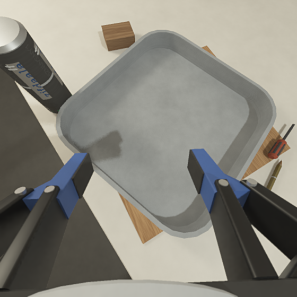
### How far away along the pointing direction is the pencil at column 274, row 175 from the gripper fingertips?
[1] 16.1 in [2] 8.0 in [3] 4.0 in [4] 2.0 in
3

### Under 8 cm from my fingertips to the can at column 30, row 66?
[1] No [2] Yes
1

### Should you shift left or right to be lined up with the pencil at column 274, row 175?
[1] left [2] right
2

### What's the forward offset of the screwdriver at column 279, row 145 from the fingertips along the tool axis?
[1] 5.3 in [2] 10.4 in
1

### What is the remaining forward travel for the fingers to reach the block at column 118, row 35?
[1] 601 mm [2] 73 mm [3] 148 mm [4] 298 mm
4

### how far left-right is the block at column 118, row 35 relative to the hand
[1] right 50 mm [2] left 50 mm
2

